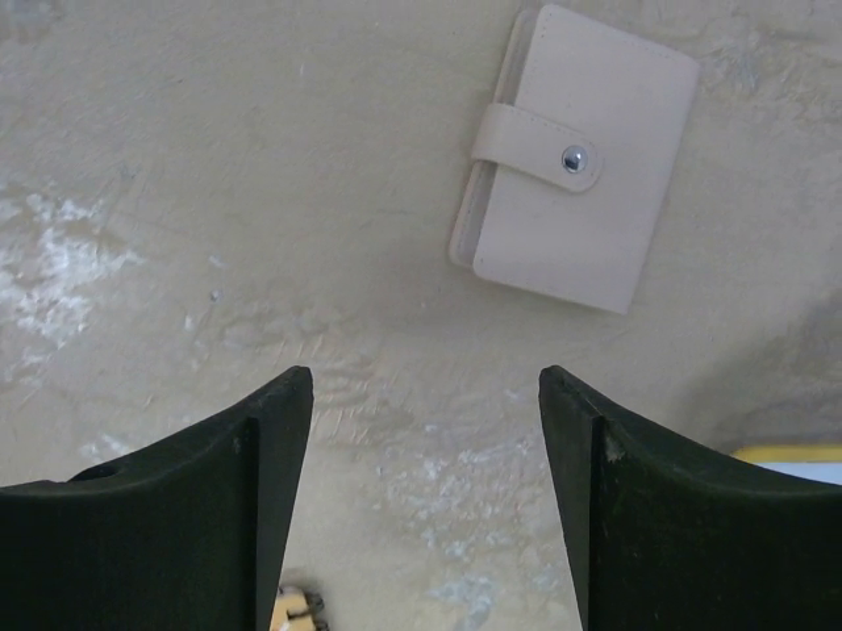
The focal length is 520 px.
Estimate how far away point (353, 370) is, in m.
0.211
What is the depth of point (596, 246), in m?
0.206
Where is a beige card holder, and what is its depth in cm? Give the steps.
Location: (576, 143)
Edge pixels: (532, 290), (613, 29)
Apparent size = sqrt((613 - 532)**2 + (290 - 29)**2) = 273 px
Actual size ~ 10.4 cm
Depth = focal length * actual size / apparent size = 520 * 10.4 / 273 = 19.8 cm
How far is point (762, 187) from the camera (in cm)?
23.6
